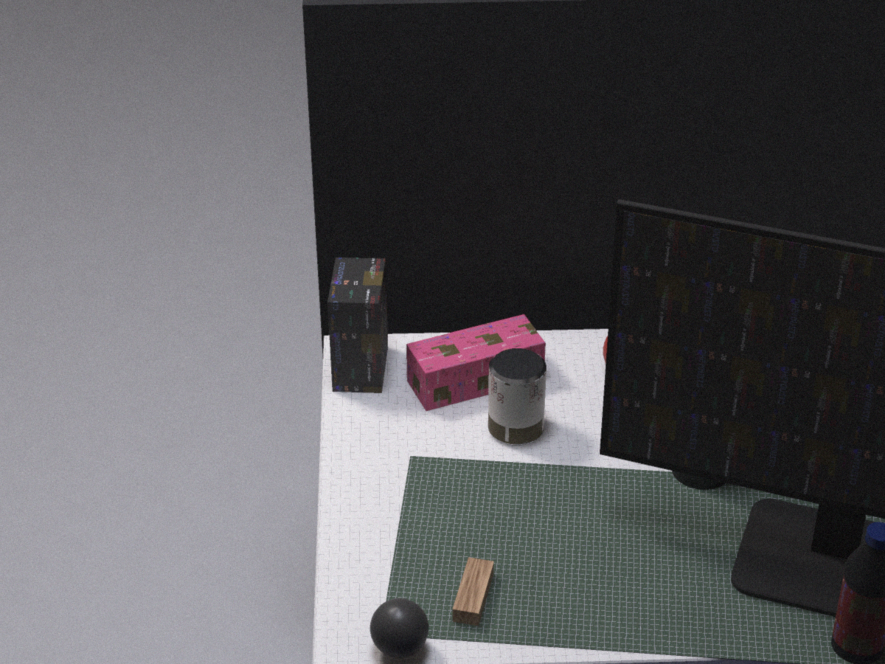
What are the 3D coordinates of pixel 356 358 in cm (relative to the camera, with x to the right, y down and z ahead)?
(-11.5, 3.5, 228.2)

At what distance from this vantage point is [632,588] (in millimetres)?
2021

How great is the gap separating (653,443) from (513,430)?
24.0 centimetres

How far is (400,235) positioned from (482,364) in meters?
0.282

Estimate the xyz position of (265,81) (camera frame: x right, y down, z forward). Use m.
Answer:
(-0.504, -0.715, 4.865)

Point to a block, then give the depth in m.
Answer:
(473, 591), 1.990 m

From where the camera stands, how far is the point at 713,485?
84.87 inches

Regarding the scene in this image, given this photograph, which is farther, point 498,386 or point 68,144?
point 68,144

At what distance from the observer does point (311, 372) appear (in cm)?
379.6

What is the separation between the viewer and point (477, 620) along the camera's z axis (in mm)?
1968

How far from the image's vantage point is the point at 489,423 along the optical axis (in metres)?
2.237

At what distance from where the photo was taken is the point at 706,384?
1952 millimetres

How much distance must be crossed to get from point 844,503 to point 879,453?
0.296ft

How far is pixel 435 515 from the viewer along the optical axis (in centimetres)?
212.3

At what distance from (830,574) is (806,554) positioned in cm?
4.0

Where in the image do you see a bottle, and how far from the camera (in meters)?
(863, 602), 1.868 meters

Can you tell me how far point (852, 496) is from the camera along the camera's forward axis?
197.4 cm

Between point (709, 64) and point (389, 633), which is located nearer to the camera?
point (389, 633)

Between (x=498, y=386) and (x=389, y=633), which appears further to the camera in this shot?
(x=498, y=386)
